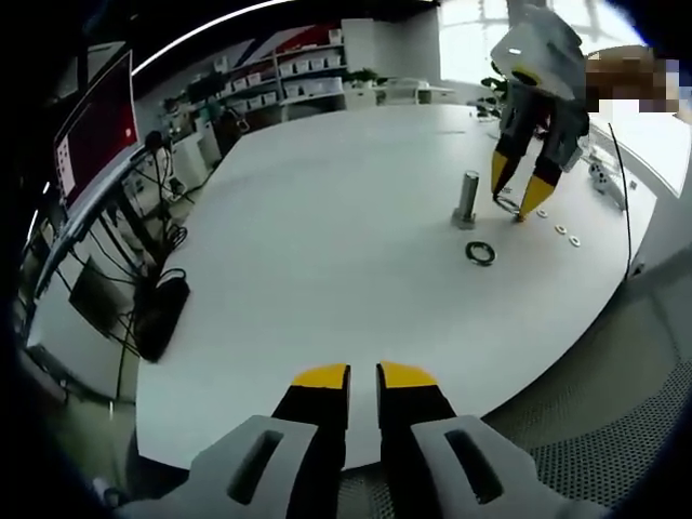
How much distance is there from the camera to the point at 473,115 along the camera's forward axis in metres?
0.774

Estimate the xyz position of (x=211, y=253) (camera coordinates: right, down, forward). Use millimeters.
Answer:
(-207, -13, 274)

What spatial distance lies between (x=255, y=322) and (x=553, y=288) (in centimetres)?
30.7

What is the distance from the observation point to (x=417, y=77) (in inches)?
126.23

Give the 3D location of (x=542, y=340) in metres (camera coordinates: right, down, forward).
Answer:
(0.163, 0.069, 0.146)

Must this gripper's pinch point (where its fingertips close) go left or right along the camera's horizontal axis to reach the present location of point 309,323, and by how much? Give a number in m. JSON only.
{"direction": "left", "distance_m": 0.040}

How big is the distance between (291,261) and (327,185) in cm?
17.0

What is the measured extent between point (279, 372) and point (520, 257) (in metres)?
0.269

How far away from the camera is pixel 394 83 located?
2225 mm

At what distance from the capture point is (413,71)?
3.168 metres

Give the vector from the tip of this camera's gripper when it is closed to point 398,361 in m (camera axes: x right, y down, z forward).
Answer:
(0.032, 0.024, 0.035)

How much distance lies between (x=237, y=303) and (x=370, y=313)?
0.137 metres

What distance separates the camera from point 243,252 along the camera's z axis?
26.5 centimetres

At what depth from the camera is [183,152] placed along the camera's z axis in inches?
86.16

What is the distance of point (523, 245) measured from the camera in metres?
0.224

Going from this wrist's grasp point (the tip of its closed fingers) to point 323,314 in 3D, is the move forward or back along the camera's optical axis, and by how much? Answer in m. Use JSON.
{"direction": "forward", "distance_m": 0.071}

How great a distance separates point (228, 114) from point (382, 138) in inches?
175.57

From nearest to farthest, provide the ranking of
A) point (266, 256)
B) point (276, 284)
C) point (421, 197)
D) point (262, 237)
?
point (276, 284), point (266, 256), point (262, 237), point (421, 197)

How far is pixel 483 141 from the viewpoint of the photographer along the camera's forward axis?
49.9 centimetres

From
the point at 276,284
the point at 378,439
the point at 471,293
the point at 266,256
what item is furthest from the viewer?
the point at 266,256

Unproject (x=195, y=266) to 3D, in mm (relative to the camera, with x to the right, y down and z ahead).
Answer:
(-228, 5, 260)

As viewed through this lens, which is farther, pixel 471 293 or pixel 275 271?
pixel 275 271

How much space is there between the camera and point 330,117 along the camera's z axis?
805 mm

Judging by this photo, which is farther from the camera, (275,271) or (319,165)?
(319,165)

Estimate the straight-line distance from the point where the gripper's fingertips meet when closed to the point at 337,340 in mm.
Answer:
56

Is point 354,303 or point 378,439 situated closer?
point 378,439

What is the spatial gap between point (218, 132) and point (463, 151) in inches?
166.32
